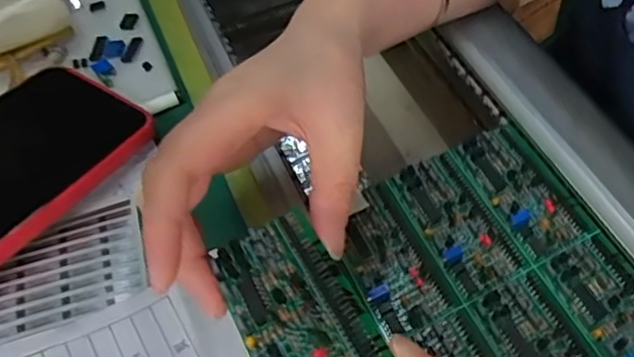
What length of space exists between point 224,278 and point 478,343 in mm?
119

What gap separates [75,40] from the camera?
0.39 m

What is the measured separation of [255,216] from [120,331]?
0.08m

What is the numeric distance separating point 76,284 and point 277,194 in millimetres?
99

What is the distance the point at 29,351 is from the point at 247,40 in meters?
0.32

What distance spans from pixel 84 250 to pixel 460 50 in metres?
0.24

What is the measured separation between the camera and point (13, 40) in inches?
14.50

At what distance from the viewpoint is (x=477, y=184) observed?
310mm

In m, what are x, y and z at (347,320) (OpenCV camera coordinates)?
(0.011, 0.049, 0.206)

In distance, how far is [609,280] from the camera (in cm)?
26.8

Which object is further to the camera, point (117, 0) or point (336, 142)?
point (117, 0)

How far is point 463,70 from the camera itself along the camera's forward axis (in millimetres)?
364

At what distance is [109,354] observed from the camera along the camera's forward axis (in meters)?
0.28

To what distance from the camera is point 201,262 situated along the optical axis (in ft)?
0.76

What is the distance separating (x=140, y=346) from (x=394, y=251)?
12.2 centimetres

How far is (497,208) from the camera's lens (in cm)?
30.0

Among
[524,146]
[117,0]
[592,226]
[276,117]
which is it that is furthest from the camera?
[117,0]

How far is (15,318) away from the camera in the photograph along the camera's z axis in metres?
0.29

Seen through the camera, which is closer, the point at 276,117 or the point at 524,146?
the point at 276,117

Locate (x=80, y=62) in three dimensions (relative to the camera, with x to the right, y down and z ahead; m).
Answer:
(-0.136, -0.069, 0.378)

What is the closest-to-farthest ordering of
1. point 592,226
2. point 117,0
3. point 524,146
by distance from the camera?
point 592,226, point 524,146, point 117,0

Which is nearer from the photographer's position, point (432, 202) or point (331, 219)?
point (331, 219)

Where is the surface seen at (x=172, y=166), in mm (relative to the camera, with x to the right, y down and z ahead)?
(-46, -4, 208)
